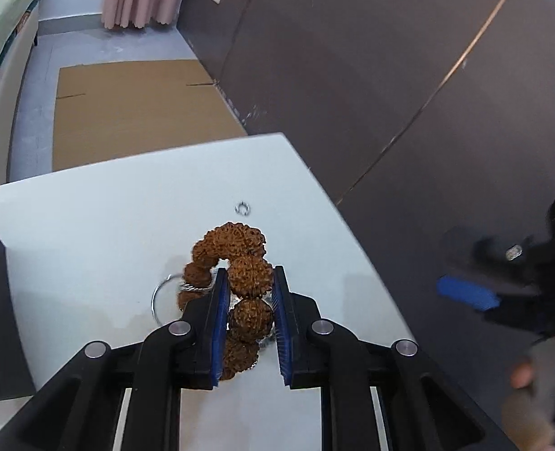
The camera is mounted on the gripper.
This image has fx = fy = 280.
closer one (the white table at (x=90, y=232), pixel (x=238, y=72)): The white table at (x=90, y=232).
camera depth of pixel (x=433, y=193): 0.54 metres.
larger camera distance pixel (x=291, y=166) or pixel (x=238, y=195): Pixel (x=291, y=166).
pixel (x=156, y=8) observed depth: 1.08 metres.
